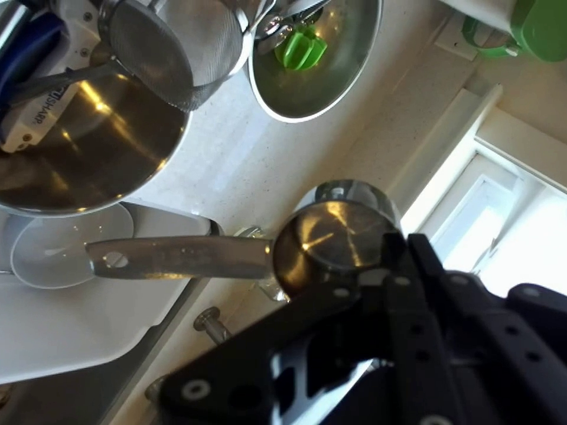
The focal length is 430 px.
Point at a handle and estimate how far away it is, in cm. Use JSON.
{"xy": [181, 257], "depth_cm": 18.7}
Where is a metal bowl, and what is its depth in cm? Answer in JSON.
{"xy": [296, 93], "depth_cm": 53.1}
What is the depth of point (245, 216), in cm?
69.6
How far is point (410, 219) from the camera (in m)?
0.767
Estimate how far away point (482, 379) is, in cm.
9.1
